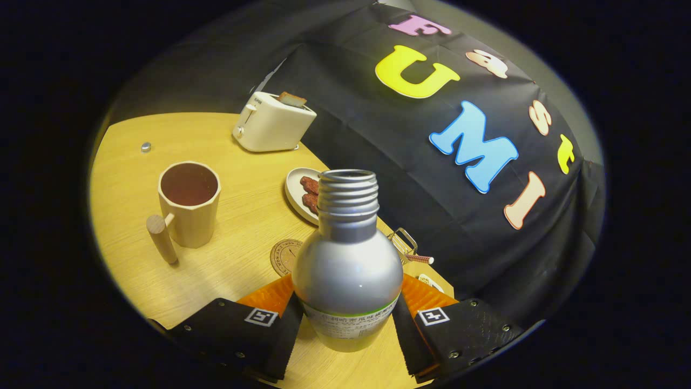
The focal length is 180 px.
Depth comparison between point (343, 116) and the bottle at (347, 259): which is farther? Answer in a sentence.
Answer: Point (343, 116), it's more distant.
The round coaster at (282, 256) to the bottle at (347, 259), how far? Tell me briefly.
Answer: 23.0 centimetres
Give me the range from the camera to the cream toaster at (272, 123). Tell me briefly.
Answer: Maybe 38.4 centimetres.
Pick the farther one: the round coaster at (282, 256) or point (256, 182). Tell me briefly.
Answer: Farther: point (256, 182)
